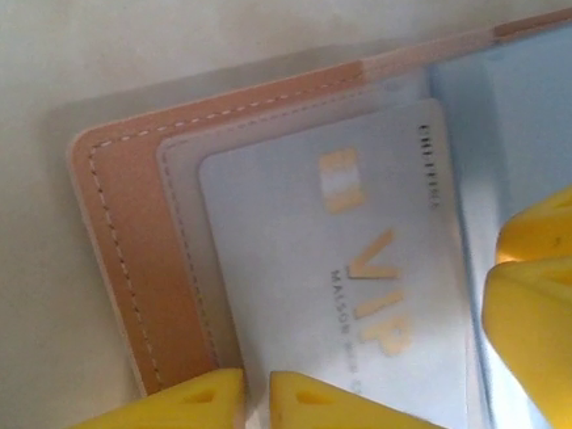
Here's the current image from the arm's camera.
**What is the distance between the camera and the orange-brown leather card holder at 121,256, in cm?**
8.2 centimetres

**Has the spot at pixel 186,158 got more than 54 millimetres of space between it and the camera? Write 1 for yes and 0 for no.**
1

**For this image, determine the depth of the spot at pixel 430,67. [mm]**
109 millimetres

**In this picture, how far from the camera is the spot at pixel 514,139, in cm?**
11.8 centimetres

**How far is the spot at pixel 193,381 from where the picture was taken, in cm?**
8.3 centimetres

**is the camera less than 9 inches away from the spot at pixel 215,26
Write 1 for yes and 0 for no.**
1

